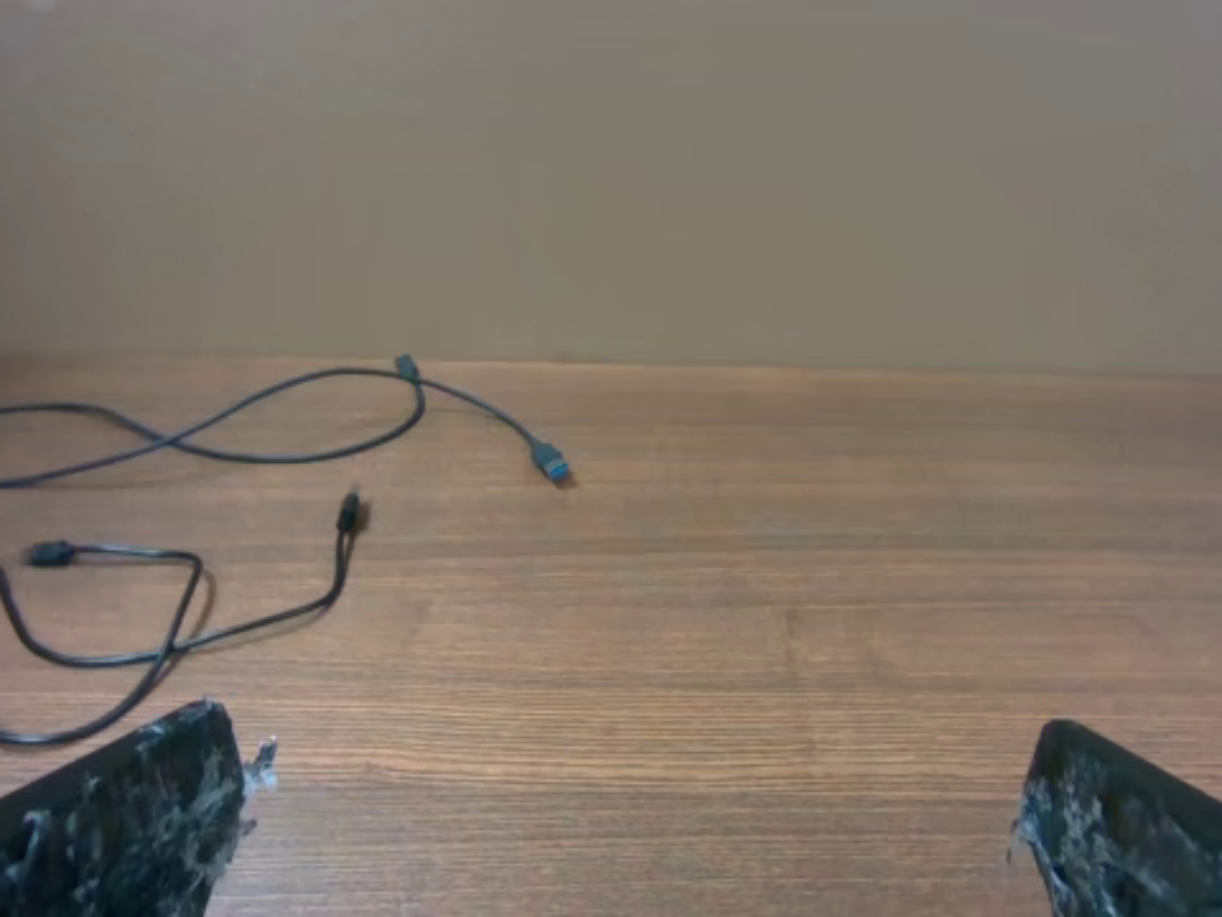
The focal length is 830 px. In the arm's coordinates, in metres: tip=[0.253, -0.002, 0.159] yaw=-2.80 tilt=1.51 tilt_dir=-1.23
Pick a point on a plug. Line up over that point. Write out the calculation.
Plug: pixel (52, 551)
Going straight down, the gripper lands: below the image
Gap right in the image ≈ -0.286 m
Gap up in the image ≈ 0.258 m
Image right, in the arm's axes = (cos(yaw), sin(yaw)) = (cos(-2.80), sin(-2.80)) = (-0.942, -0.335)
Image up, in the arm's axes = (-sin(yaw), cos(yaw)) = (0.335, -0.942)
Move = gap right × image right + gap up × image up = -0.286 × (-0.942, -0.335) + 0.258 × (0.335, -0.942) = (0.356, -0.147) m
Target = tip + move = (0.253, -0.002) + (0.356, -0.147) = (0.609, -0.149) m
Length of the move = √(0.356² + (-0.147)²) = 0.385 m
Lined up already (within 0.02 m)? 0.385 ≥ 0.02, so no
